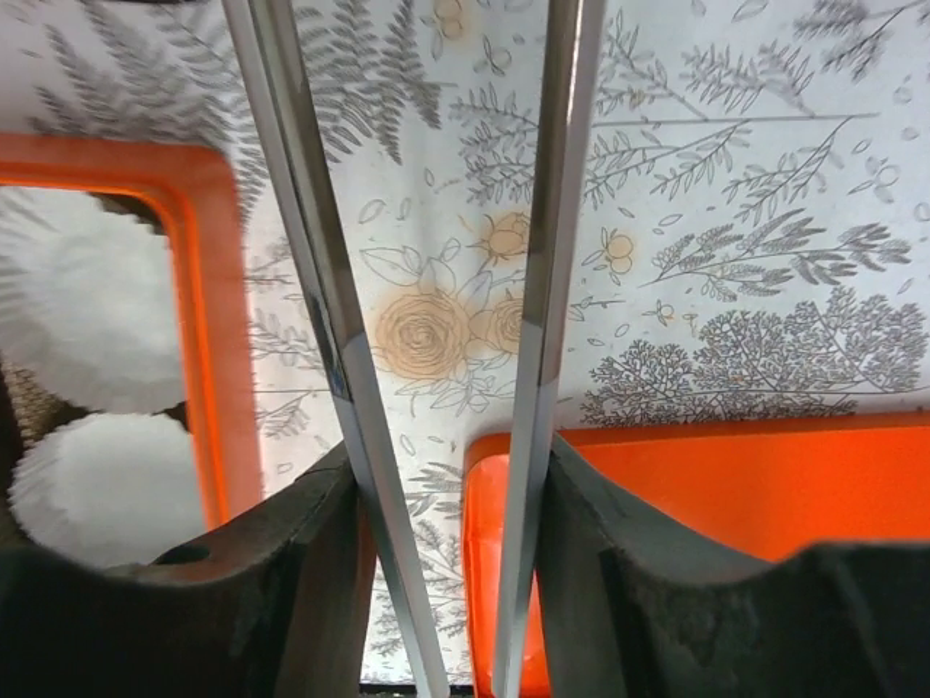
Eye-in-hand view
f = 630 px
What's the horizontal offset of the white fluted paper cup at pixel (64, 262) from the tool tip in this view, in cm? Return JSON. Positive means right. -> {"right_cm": -15.3}
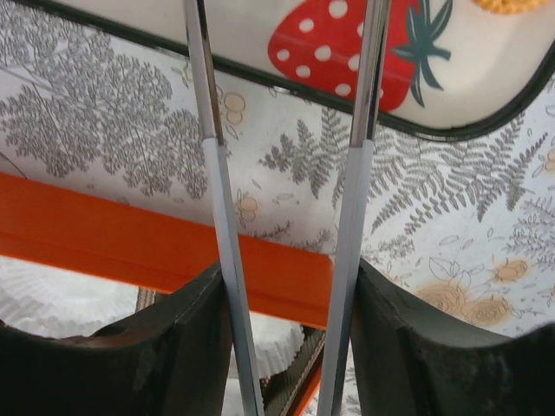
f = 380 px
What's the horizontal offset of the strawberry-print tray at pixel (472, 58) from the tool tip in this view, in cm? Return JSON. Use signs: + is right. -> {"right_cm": 8.7}
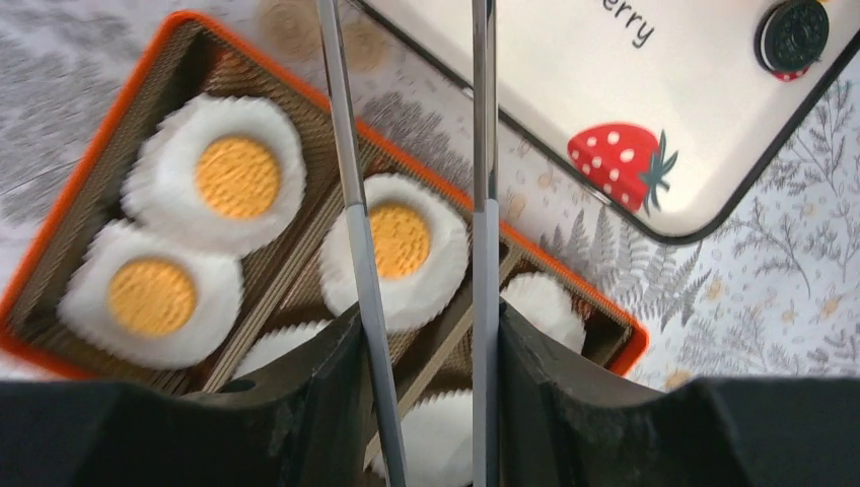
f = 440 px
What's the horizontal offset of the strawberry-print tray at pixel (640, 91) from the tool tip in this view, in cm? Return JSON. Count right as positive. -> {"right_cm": 13.9}
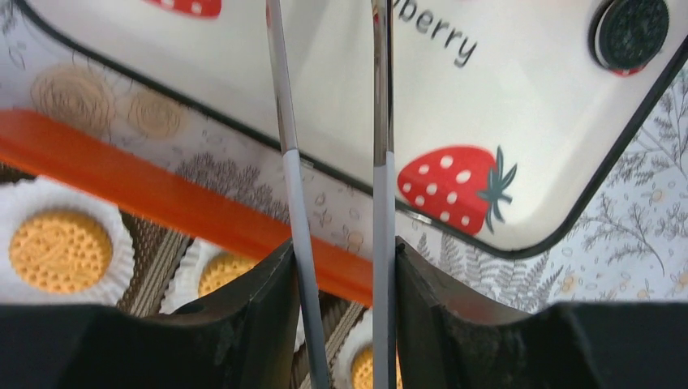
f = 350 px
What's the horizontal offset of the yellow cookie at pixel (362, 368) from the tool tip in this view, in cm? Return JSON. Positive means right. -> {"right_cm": 1.1}
